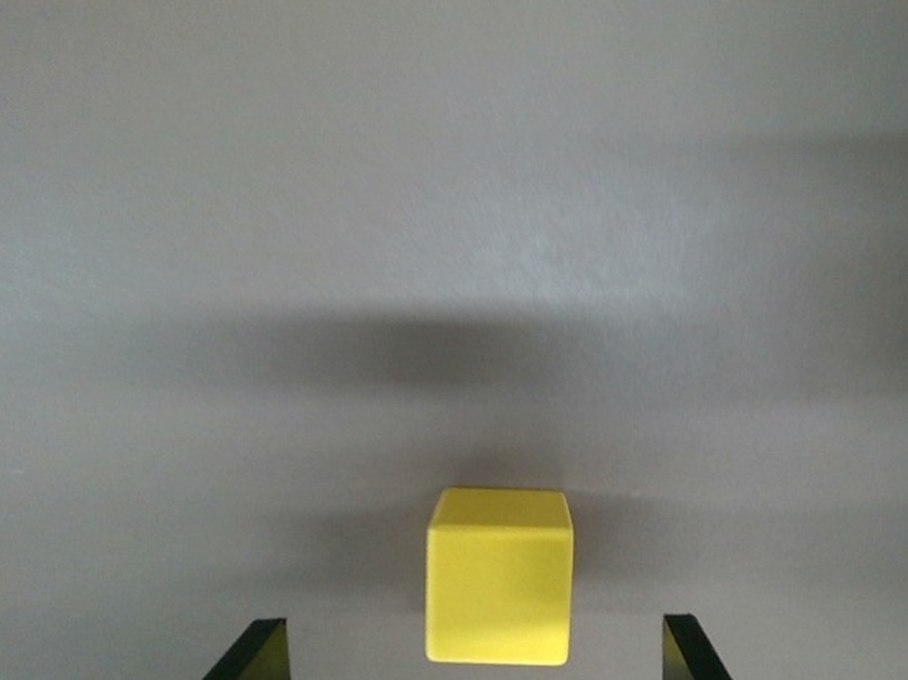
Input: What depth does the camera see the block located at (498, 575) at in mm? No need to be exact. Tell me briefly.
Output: 219 mm or so.
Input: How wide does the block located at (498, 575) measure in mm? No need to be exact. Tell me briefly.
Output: Around 50 mm across.
